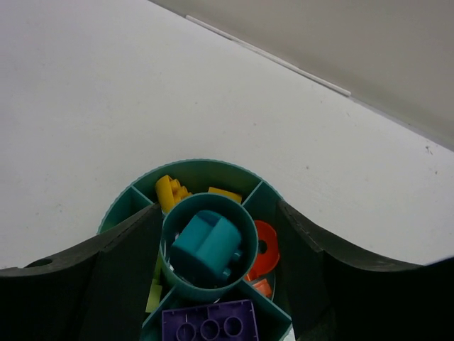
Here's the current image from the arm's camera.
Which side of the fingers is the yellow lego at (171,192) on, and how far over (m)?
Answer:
left by 0.039 metres
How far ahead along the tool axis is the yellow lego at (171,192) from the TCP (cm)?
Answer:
roughly 4.8 centimetres
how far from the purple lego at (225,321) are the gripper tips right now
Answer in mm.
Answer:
roughly 89 millimetres
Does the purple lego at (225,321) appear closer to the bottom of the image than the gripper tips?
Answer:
yes
